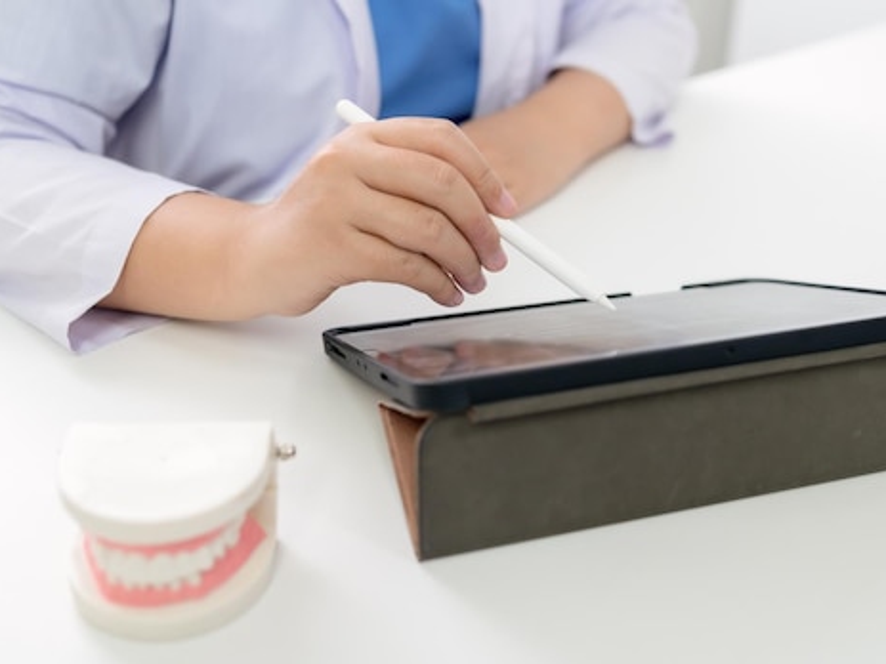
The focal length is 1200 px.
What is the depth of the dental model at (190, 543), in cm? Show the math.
Endpoints: (58, 454), (295, 454)
Real span ≈ 7.1 cm
Apparent span = 295 − 58 = 237 px
Distance from the camera = focal length × real span / apparent span = 1200 × 7.1 / 237 = 35.9 cm
